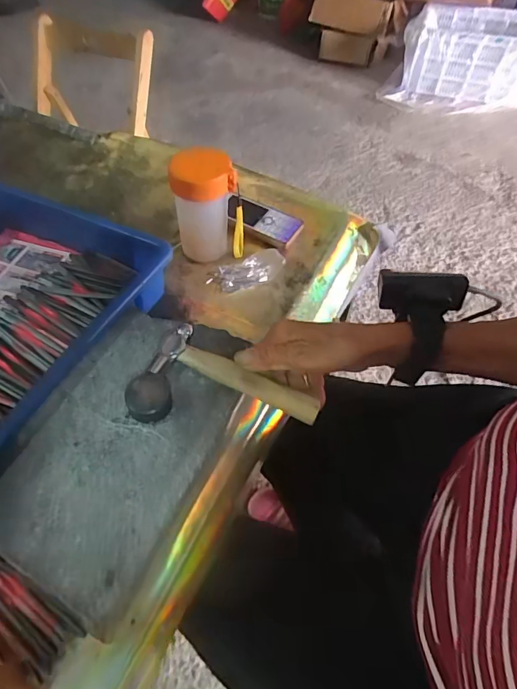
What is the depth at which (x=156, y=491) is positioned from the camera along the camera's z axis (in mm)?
344

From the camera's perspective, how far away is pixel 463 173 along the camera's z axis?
1591 millimetres

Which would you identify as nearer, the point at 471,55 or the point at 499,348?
the point at 499,348

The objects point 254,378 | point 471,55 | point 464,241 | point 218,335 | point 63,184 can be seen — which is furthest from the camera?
point 471,55

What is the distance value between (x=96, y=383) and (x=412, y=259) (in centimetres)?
115.6

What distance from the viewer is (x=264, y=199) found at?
0.64 metres

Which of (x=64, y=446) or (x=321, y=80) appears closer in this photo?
(x=64, y=446)

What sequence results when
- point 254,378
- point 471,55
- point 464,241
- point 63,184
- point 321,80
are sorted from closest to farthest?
point 254,378 < point 63,184 < point 464,241 < point 471,55 < point 321,80

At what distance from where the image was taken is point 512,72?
1.72 meters

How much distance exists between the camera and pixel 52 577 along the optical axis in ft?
1.01

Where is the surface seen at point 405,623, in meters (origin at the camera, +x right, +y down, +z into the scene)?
(0.134, 0.254, 0.442)

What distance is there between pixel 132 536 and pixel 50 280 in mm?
291

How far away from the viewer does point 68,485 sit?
341 millimetres

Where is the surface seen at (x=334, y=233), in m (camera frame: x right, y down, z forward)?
(0.103, -0.153, 0.602)

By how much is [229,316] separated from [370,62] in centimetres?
216.7

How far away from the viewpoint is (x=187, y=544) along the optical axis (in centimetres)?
40.7

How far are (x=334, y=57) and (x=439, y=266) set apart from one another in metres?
1.41

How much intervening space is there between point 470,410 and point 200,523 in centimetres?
38.5

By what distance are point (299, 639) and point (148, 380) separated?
0.28 meters

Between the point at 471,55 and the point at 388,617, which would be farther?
the point at 471,55

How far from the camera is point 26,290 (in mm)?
463

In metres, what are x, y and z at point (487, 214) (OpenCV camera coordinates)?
(0.736, -0.424, 1.457)

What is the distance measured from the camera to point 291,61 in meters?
2.17
